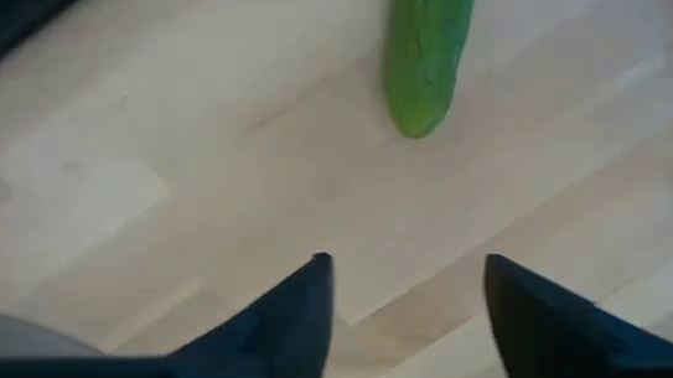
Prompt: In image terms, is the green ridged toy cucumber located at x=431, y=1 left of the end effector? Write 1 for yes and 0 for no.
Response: 0

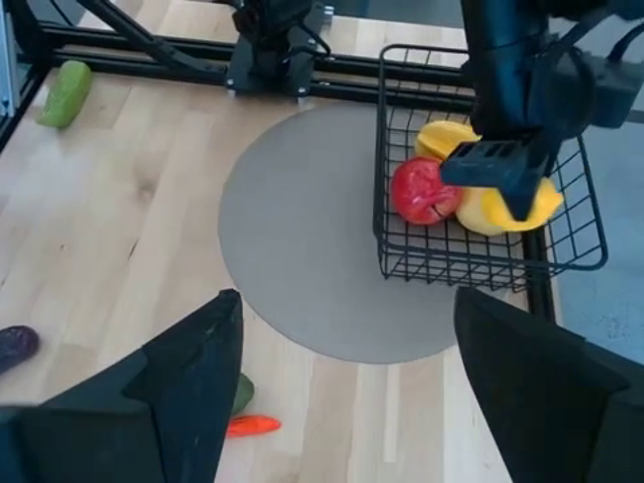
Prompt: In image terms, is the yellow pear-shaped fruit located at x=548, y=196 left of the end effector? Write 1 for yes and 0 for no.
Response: 0

